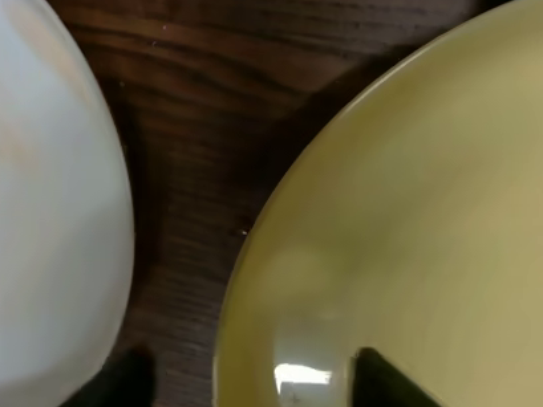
The point at <275, 82> is at a depth of 13.2 centimetres.
In the real scene, the yellow-green plate near <464, 214> and the point at <272, 47> are separated by 7.4 centimetres, point to point.
From where the picture was taken, the yellow-green plate near <464, 214> is about 12.4 centimetres away.
